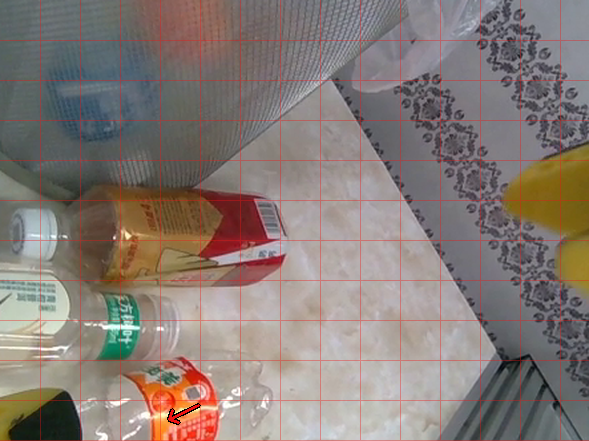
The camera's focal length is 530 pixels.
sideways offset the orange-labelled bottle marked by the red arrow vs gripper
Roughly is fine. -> Left: 9 centimetres.
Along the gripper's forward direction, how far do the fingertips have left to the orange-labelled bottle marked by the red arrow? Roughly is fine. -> 14 centimetres.
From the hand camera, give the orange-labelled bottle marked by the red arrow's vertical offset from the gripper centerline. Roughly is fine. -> Down: 15 centimetres.
